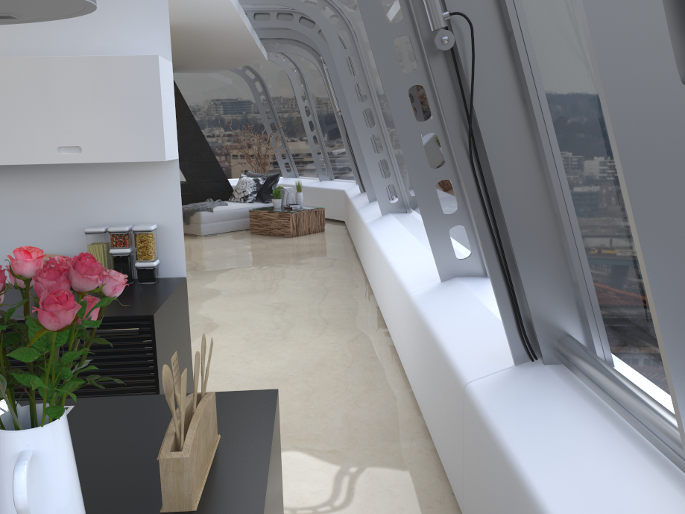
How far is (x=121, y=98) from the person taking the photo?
10.7 feet

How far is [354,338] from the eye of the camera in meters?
5.38

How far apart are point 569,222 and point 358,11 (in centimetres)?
442

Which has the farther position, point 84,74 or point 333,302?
point 333,302

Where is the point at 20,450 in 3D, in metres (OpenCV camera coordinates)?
(-0.56, 0.33, 1.16)

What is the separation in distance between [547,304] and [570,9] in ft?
3.67

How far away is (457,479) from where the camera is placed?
285cm

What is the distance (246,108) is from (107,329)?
11.5 m

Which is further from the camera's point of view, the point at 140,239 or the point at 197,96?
the point at 197,96

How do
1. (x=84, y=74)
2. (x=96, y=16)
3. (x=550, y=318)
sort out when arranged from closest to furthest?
(x=550, y=318)
(x=84, y=74)
(x=96, y=16)

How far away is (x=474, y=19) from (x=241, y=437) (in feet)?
5.27

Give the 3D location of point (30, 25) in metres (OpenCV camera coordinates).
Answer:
(-1.64, -1.22, 3.50)

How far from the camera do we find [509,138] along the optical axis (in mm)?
2398

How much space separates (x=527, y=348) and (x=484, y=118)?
36.2 inches

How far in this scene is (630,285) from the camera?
6.72 ft

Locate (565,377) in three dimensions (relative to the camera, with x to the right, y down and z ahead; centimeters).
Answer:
(82, 44, 243)

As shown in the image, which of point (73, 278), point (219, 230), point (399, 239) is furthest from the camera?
point (219, 230)

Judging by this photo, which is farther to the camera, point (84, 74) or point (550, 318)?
point (84, 74)

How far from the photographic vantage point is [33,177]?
364 cm

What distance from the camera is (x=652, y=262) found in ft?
3.88

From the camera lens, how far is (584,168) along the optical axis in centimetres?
211

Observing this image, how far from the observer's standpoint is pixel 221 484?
151 centimetres

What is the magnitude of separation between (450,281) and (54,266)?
3.21 m
